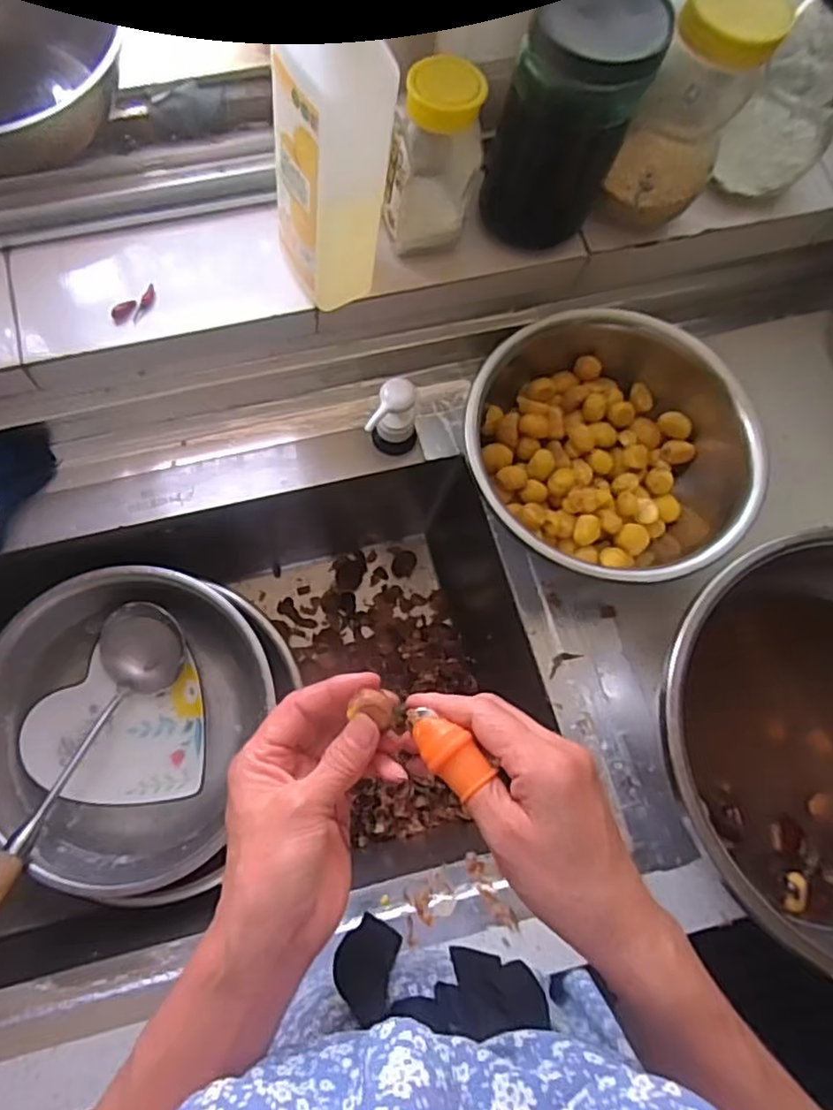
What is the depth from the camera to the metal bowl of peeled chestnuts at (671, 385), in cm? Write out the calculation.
Edge pixels: (465, 446), (765, 446)
True size across the view ≈ 26.6 cm
Apparent size = 765 − 465 = 300 px
Focal length ≈ 660 px
Distance from the camera = focal length × true size ÷ apparent size = 660 × 26.6 ÷ 300 = 58.5 cm
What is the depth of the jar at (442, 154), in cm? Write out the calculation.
Edge pixels: (448, 53), (421, 254)
True size across the view ≈ 15.8 cm
Apparent size = √((448 − 421)² + (254 − 53)²) = 203 px
Distance from the camera = focal length × true size ÷ apparent size = 660 × 15.8 ÷ 203 = 51.4 cm
